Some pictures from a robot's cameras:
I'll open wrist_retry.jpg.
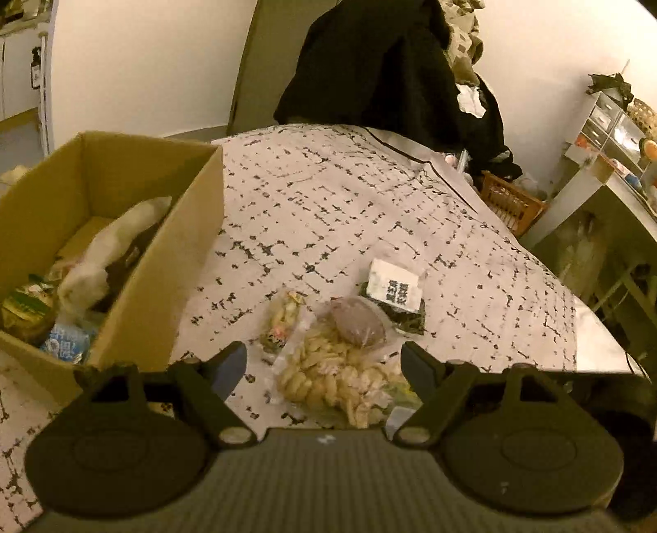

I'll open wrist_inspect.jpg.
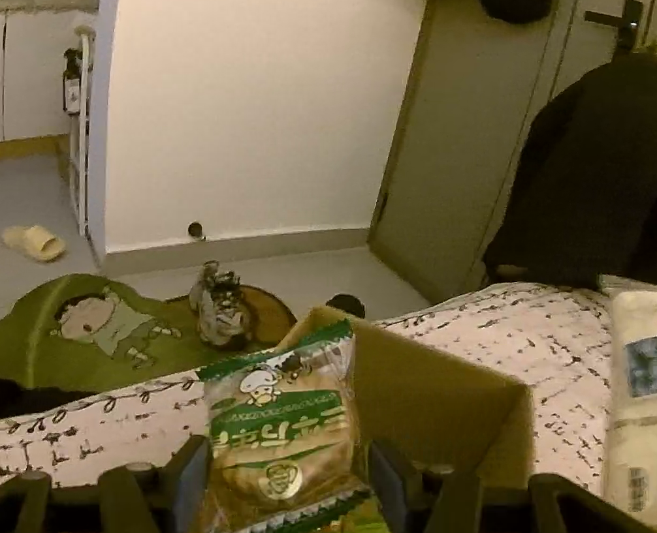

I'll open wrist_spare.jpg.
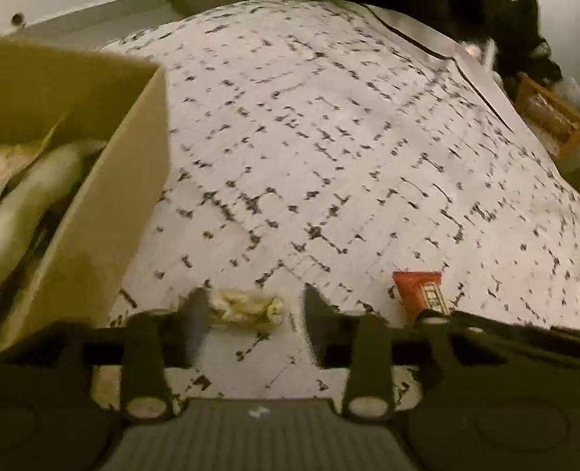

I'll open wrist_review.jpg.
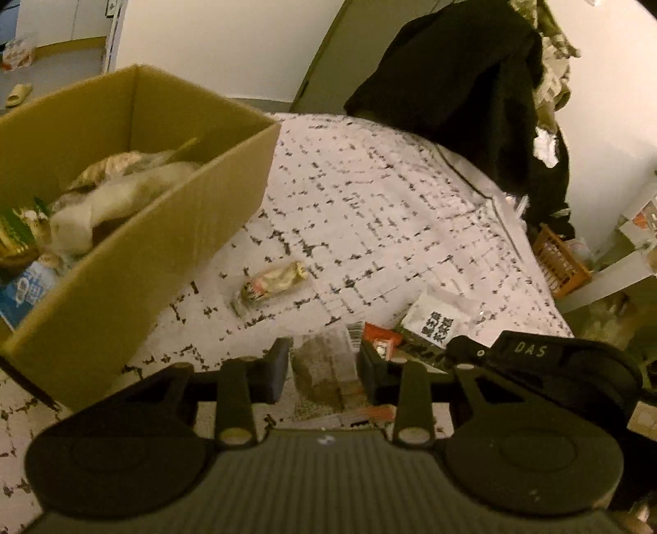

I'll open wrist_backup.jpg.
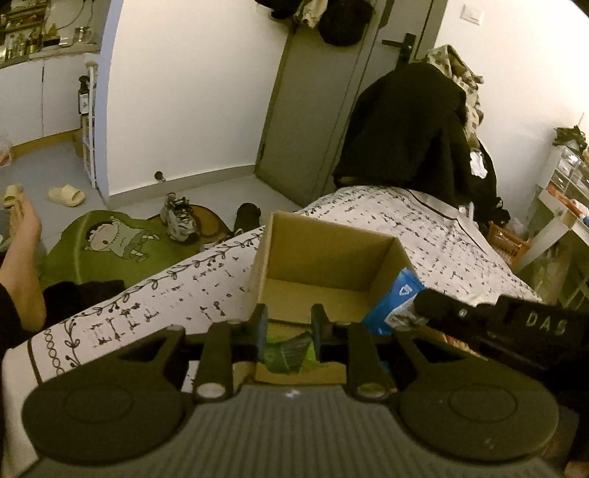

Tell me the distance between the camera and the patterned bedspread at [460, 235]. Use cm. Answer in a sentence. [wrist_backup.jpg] The camera is 57.1 cm from the patterned bedspread at [460, 235].
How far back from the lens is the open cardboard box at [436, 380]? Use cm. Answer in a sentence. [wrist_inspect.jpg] I'd estimate 29.8 cm.
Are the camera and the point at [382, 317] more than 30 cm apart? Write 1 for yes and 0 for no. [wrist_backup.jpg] 0
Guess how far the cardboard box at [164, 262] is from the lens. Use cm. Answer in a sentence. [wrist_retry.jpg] I'd say 14.5 cm.
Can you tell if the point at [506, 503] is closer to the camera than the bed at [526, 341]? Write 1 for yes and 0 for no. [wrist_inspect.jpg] 1
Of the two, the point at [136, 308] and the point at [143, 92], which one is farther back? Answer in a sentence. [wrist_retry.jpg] The point at [143, 92], it's more distant.
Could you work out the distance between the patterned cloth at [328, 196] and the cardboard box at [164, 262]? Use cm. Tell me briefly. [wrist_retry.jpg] Roughly 26.2 cm.
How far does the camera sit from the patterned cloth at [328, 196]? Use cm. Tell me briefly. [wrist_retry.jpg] 37.4 cm, roughly.
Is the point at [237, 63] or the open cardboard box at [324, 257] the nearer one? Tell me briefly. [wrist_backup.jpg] Closer: the open cardboard box at [324, 257]
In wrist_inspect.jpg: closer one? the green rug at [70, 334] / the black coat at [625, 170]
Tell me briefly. The black coat.
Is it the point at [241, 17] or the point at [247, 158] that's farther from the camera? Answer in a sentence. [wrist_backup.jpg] The point at [247, 158] is further.
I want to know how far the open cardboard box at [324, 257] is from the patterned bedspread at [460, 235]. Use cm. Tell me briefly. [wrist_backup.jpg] Close to 44.2 cm.
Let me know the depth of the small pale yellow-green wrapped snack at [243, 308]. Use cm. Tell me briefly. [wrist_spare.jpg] About 19.5 cm.
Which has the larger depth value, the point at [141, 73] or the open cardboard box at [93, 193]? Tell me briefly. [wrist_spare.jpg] Farther: the point at [141, 73]
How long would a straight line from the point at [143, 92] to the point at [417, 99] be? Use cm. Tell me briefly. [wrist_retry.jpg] Just about 112.6 cm.
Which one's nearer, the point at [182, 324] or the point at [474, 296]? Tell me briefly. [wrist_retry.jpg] The point at [182, 324], I think.
